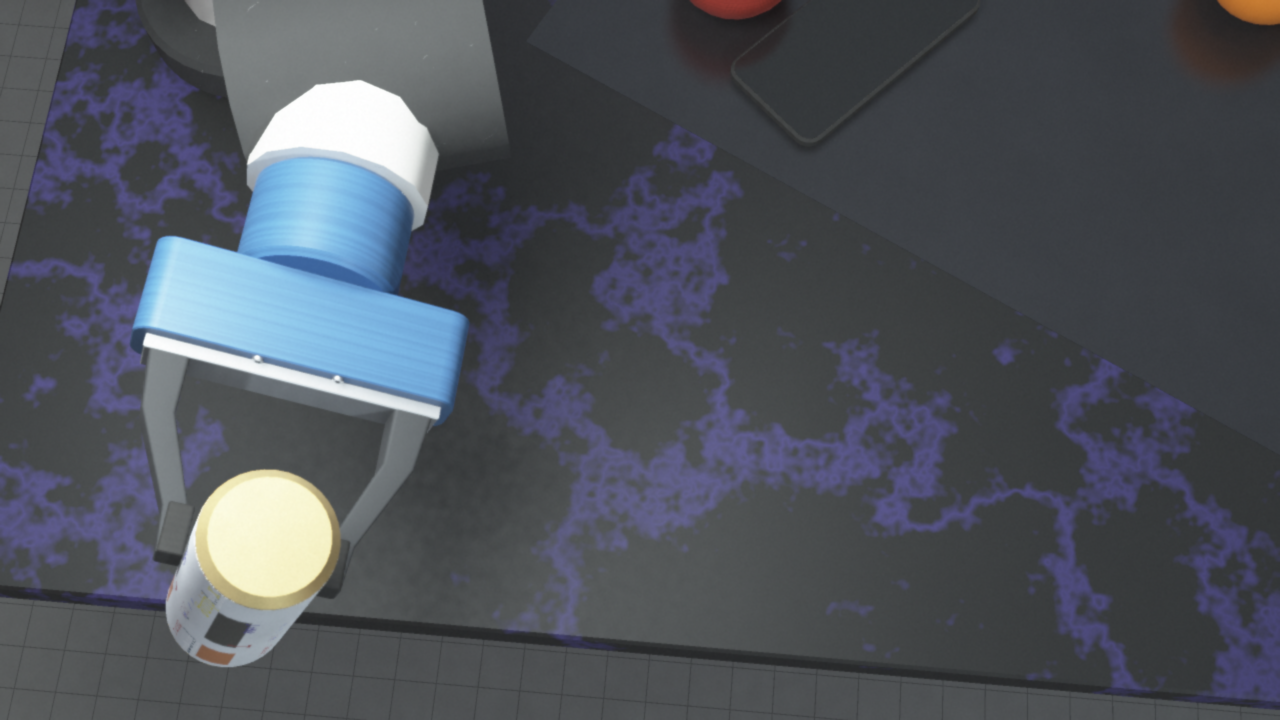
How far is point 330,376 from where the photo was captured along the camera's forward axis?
666mm

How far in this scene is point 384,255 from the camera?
0.68 meters

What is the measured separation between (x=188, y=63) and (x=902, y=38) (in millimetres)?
439

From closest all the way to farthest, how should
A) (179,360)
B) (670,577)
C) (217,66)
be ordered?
(179,360) < (670,577) < (217,66)

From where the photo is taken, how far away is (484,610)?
872 millimetres

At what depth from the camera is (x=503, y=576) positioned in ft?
2.88

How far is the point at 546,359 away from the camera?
923mm

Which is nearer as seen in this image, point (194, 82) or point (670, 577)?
point (670, 577)

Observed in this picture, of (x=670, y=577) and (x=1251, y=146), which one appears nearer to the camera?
(x=670, y=577)

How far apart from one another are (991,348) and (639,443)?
0.21 metres

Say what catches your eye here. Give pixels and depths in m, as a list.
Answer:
- can [251,566]: 0.575 m

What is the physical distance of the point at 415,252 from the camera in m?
0.95

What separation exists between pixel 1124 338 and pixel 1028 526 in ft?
0.43

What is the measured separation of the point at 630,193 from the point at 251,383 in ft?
1.15

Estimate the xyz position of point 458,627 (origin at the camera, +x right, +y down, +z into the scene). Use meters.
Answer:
(-0.100, 0.147, 0.869)

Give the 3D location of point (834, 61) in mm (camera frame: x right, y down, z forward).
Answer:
(121, -185, 981)

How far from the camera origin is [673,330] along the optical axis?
3.046 ft

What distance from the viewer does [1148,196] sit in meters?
0.96
